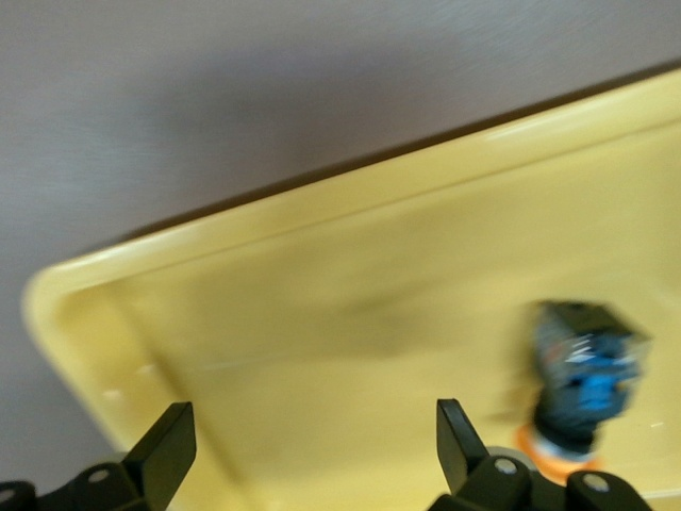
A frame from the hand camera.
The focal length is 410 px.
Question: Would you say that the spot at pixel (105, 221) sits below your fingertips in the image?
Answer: No.

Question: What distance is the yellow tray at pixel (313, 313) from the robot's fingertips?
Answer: Distance is 2.2 inches.

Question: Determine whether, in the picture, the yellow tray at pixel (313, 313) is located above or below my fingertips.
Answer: In the picture, the yellow tray at pixel (313, 313) is above the fingertips.

